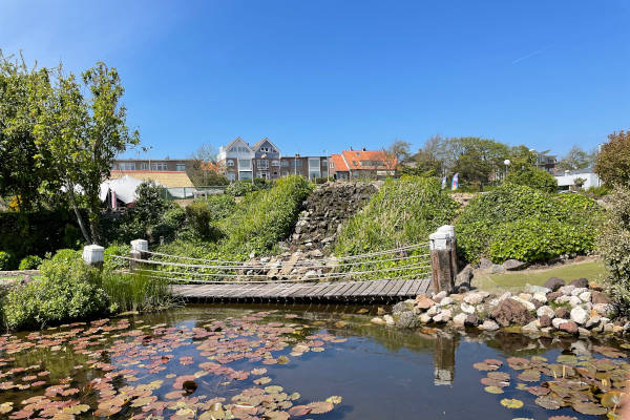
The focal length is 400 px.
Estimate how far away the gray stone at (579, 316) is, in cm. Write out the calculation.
Opposite edges: (570, 310), (587, 320)
Actual size ≈ 29.5 cm
Apparent size = √((587 − 570)² + (320 − 310)²) = 20 px
Distance from the camera = focal length × actual size / apparent size = 400 × 29.5 / 20 = 590.0 cm
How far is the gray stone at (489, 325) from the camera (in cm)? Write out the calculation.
Opposite edges: (479, 325), (499, 328)
Actual size ≈ 33.6 cm
Apparent size = √((499 − 479)² + (328 − 325)²) = 20 px
Distance from the camera = focal length × actual size / apparent size = 400 × 33.6 / 20 = 672.0 cm
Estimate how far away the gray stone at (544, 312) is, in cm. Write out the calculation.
Opposite edges: (536, 311), (554, 312)
Actual size ≈ 30.3 cm
Apparent size = √((554 − 536)² + (312 − 311)²) = 18 px
Distance from the camera = focal length × actual size / apparent size = 400 × 30.3 / 18 = 673.3 cm
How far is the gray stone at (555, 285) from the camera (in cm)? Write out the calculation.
Opposite edges: (543, 284), (565, 284)
Actual size ≈ 39.7 cm
Apparent size = 565 − 543 = 22 px
Distance from the camera = focal length × actual size / apparent size = 400 × 39.7 / 22 = 721.8 cm
